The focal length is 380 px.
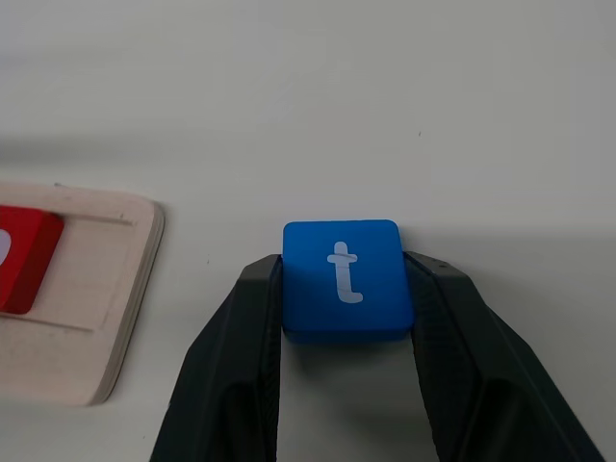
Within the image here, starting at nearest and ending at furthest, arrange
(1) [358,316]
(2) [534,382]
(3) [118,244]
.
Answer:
(2) [534,382] < (1) [358,316] < (3) [118,244]

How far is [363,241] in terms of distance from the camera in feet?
0.33

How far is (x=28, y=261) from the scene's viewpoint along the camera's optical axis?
114mm

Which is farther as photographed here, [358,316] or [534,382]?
[358,316]

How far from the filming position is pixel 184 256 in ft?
0.41

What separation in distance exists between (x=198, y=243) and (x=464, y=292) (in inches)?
3.34

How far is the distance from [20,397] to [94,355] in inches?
0.95

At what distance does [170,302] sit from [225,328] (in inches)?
2.30

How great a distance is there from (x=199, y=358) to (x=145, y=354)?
0.192 ft

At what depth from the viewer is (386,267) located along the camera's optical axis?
0.10 meters

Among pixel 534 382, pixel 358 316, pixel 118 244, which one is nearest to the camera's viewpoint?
pixel 534 382

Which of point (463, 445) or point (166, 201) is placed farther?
point (166, 201)

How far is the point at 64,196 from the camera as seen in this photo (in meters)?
0.13

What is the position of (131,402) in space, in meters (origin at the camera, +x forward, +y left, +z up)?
(0.107, 0.049, -0.049)

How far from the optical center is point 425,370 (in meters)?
0.08

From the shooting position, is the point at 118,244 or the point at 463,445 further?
the point at 118,244

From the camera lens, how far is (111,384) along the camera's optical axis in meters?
0.11

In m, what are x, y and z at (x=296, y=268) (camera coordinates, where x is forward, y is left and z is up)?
(0.096, 0.001, -0.009)

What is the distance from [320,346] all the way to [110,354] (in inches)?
2.38

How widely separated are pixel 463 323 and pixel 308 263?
0.04 meters

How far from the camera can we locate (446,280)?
0.249ft

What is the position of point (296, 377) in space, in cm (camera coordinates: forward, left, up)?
(10.5, 0.1, -4.1)

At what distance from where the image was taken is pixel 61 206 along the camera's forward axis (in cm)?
12.8
